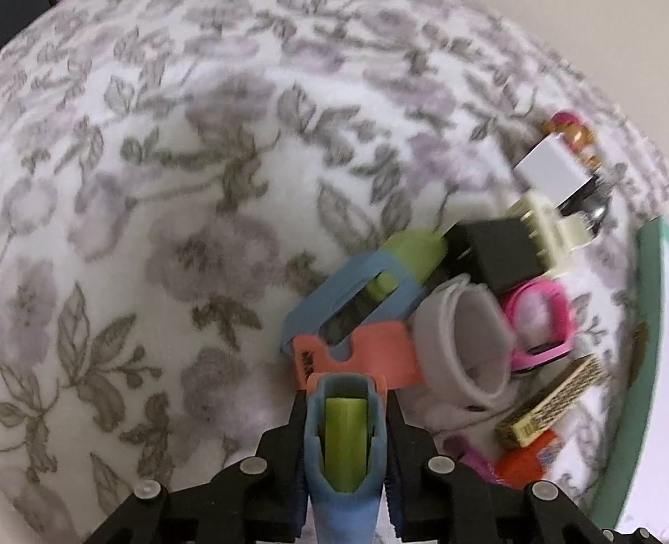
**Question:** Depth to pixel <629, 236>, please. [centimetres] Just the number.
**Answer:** 23.2

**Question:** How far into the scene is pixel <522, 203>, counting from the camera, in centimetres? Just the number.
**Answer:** 18.8

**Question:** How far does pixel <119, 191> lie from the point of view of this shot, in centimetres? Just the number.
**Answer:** 18.0

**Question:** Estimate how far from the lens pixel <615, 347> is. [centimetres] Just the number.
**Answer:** 19.2

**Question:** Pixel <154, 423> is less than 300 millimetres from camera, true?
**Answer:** yep

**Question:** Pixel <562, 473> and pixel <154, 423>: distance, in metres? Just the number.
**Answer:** 0.241

